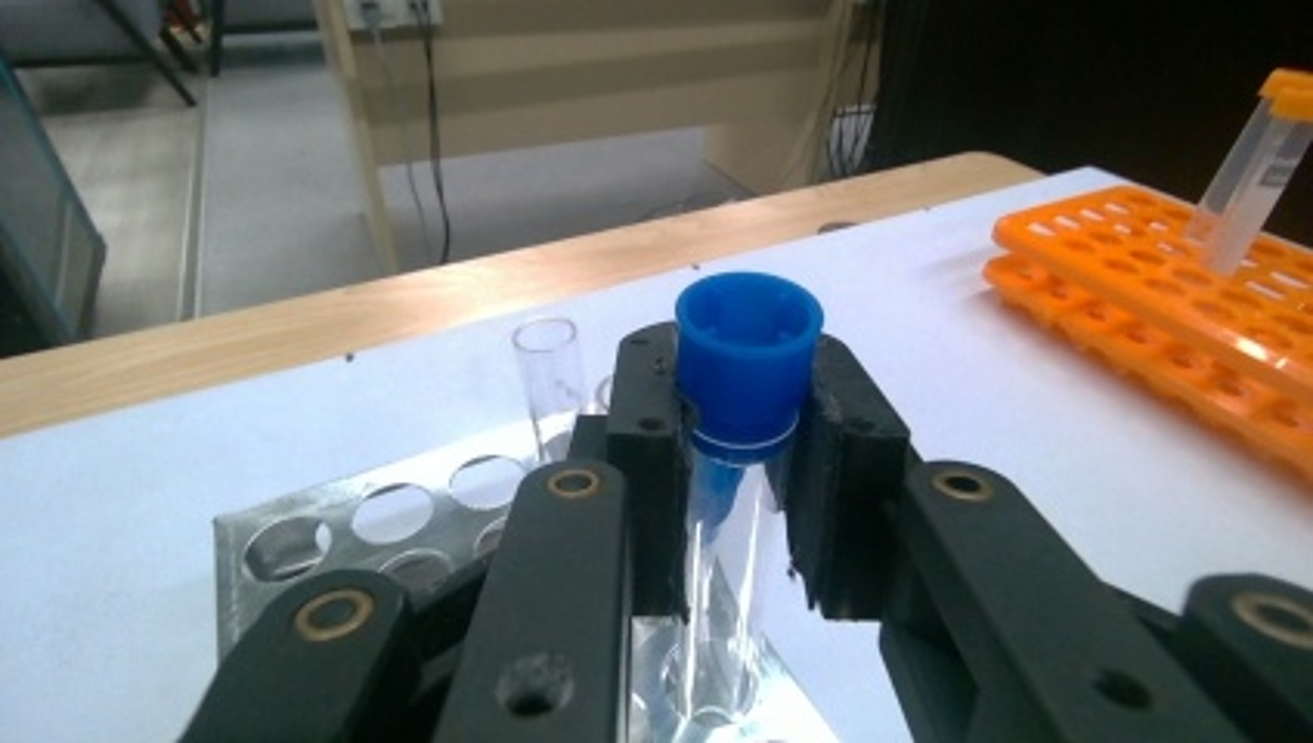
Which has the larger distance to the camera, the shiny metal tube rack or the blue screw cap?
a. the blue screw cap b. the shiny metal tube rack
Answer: b. the shiny metal tube rack
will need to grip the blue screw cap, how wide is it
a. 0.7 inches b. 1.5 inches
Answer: a. 0.7 inches
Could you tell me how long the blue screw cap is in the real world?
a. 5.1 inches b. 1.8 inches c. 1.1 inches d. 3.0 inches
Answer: c. 1.1 inches
